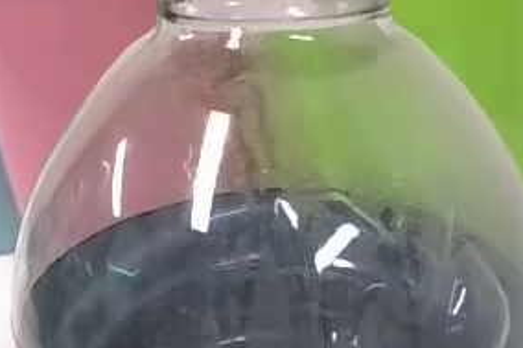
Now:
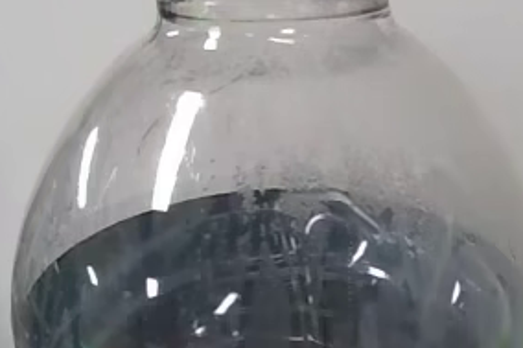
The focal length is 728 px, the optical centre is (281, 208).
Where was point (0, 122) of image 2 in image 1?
out of view
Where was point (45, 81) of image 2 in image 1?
out of view
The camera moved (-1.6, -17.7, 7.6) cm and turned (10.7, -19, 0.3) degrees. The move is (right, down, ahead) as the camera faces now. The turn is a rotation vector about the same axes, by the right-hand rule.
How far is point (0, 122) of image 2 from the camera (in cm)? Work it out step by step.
In image 1: out of view, so can't triangulate
Depth ≈ 83.3 cm
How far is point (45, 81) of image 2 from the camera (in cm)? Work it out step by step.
In image 1: out of view, so can't triangulate
Depth ≈ 73.5 cm
